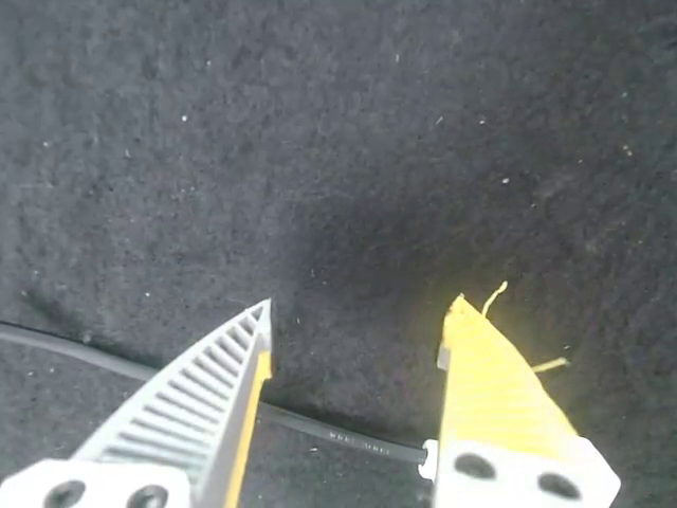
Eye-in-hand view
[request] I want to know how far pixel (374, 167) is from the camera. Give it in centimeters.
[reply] 12.5 cm
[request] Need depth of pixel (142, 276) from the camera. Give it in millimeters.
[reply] 132 mm
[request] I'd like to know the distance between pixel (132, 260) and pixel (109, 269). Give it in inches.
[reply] 0.3 in
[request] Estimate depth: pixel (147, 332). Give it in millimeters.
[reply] 138 mm
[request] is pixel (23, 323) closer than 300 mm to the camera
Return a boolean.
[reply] True
